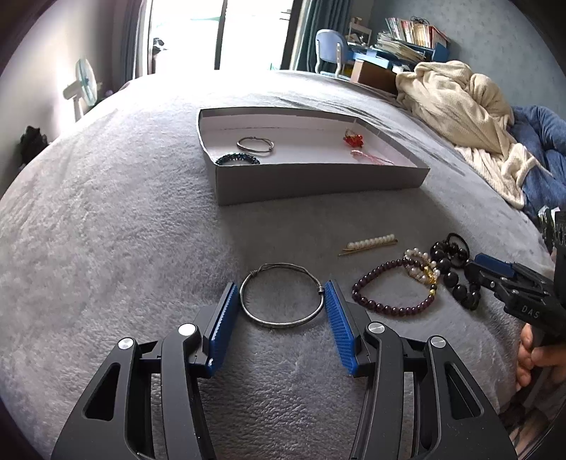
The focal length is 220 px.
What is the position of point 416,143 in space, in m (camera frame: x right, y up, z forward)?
(0.370, 0.250, 0.484)

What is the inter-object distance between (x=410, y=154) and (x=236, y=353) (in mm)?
348

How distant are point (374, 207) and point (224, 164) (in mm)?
164

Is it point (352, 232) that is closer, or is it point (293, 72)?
point (352, 232)

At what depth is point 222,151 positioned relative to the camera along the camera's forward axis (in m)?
0.242

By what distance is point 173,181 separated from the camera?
7.35 inches

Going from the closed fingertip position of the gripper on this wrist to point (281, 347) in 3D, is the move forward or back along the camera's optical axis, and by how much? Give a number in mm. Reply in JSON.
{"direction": "back", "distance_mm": 33}

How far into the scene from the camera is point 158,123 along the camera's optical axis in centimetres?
29.2

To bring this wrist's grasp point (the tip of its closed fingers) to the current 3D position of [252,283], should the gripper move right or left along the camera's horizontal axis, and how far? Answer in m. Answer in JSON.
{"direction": "left", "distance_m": 0.018}

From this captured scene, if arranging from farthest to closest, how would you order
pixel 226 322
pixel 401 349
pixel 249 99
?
pixel 249 99 > pixel 226 322 > pixel 401 349

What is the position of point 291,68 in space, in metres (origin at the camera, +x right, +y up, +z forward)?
(0.100, 1.915, 1.987)

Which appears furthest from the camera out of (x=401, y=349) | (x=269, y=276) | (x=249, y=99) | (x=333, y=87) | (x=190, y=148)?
(x=333, y=87)

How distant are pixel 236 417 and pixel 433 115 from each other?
4.063 ft

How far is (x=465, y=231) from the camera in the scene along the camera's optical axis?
0.230 m

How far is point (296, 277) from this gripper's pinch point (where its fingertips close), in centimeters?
1.2

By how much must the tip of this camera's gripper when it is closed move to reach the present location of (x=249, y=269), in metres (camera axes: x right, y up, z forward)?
(-0.020, 0.013, 0.003)

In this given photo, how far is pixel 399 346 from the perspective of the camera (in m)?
0.062

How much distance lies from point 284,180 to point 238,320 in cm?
11.6

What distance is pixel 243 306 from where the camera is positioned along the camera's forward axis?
111mm

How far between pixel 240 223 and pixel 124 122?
357mm

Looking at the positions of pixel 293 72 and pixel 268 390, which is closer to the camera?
pixel 268 390

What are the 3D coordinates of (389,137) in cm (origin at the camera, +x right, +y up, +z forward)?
(18.3, 16.4, 31.6)

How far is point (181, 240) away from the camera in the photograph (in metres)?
0.139

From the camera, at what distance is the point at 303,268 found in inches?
5.50

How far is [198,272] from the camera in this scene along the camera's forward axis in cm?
12.4

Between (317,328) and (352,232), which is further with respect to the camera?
(352,232)

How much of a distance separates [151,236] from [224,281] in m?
0.067
